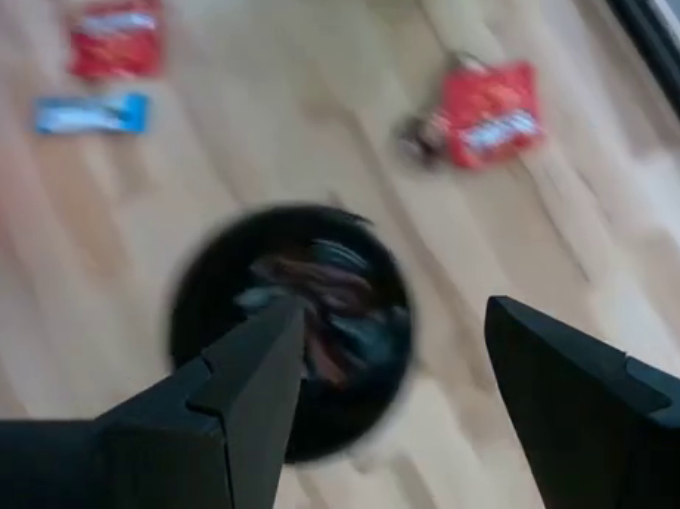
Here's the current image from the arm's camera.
Q1. If the photo were rotated 90 degrees clockwise, which would be further right: the round black plastic cup or the red pack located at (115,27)?
A: the round black plastic cup
B: the red pack
A1. B

Q2. For the round black plastic cup to have a larger x coordinate than the red pack, which way must the x-axis increase across the image: left or right?
A: left
B: right
A2. B

Q3. Suppose two grippers wait at opposite side edges of the image. Which one, left or right, has the longer reach to the red pack?
A: right
B: left
A3. A

Q4. Splitting the photo into two halves along a vertical line through the gripper, is the round black plastic cup found in the right or left part?
A: left
B: right
A4. A

